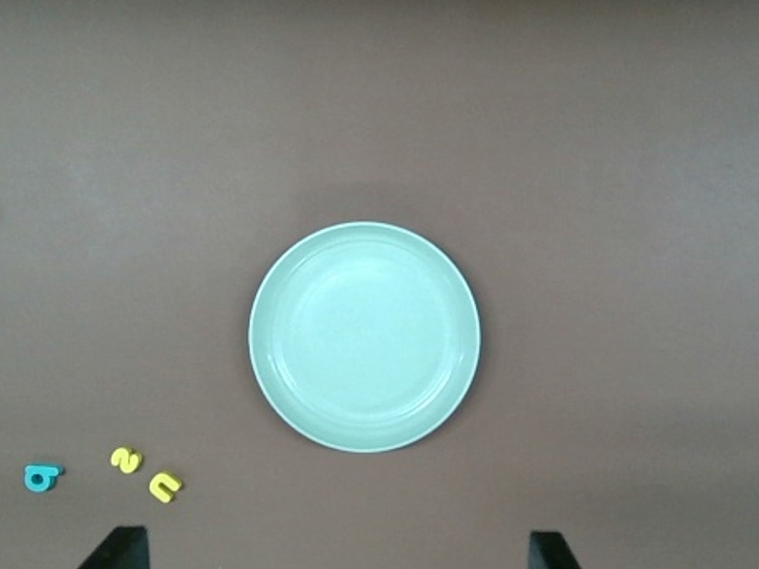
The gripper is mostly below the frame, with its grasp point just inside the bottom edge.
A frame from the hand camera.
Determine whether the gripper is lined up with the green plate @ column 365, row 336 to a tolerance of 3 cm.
yes

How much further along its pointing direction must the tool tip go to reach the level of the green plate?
around 41.2 cm

